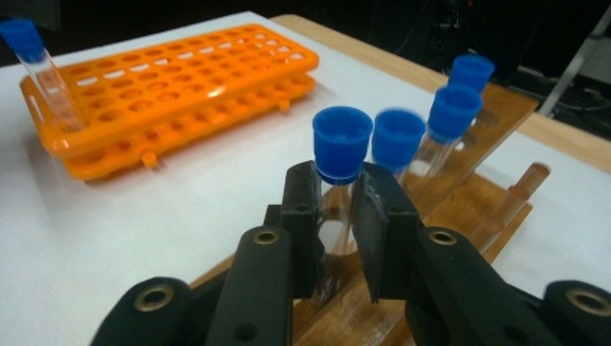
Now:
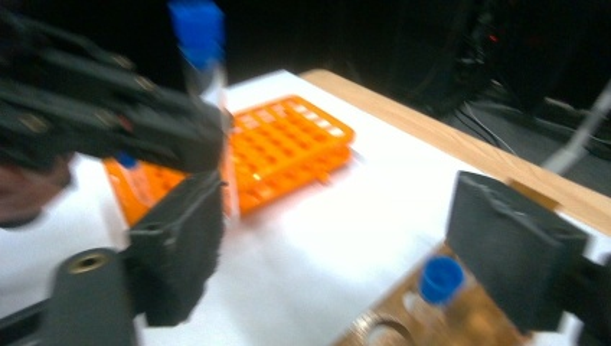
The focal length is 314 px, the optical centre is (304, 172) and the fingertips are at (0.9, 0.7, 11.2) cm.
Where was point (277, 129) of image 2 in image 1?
[231, 53]
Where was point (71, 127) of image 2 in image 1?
out of view
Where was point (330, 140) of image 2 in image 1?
[289, 63]
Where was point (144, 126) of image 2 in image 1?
out of view
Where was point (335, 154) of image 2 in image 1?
[296, 83]
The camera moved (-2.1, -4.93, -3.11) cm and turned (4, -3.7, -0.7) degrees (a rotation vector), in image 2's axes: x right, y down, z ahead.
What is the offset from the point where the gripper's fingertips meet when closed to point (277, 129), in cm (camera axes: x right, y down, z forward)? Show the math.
In image 1: (231, 53)
Lens distortion: small
Corrected for the turn = (231, 53) rotated by (-4, 3.7, 0.7) degrees = (255, 78)
Shift in y = 78 - 129 = -51 px
Pixels from centre = 78 - 172 = -94 px
Depth = (focal length × move down - pixels from centre × move ahead) / shift = (314 × (-4.93) - (-94) × (-3.11)) / (-51) = (-1548.02 - 292.34) / (-51) = -1840.36 / (-51) = 36.1 cm
Right of the camera = (x - centre x) × depth / focal length = (277 - 304) × 36.1 / 314 = -3.1 cm
Down from the camera = (y - centre y) × depth / focal length = (129 - 172) × 36.1 / 314 = -4.9 cm
Offset = (right, down, depth) - fingertips = (-3.1, -4.9, 36.1) - (0.9, 0.7, 11.2) = (-4.0, -5.6, 24.9) cm
Would closing now pinch that exact spot? no
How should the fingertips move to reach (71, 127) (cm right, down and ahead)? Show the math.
In image 1: out of view, so can't triangulate
Depth by eye ≈ 12.0 cm
Right of the camera = (x - centre x) × depth / focal length = (71 - 304) × 12.0 / 314 = -8.9 cm
Down from the camera = (y - centre y) × depth / focal length = (127 - 172) × 12.0 / 314 = -1.7 cm
Offset = (right, down, depth) - fingertips = (-8.9, -1.7, 12.0) - (0.9, 0.7, 11.2) = (-9.8, -2.4, 0.8) cm
Would closing now pinch that exact spot? no
